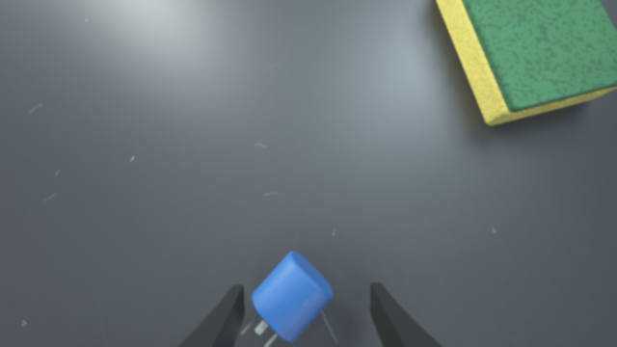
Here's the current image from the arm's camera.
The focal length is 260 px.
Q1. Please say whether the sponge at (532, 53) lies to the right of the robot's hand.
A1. yes

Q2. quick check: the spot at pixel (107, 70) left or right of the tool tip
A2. left

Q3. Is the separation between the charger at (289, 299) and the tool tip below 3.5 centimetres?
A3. yes

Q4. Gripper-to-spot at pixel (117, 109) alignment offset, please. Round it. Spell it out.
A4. left thirteen centimetres; up eleven centimetres

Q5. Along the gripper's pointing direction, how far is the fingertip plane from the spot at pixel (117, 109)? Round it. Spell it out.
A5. six centimetres

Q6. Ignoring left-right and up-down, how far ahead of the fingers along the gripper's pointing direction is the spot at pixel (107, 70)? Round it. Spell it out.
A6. seven centimetres

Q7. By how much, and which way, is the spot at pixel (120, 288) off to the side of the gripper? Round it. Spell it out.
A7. left twelve centimetres

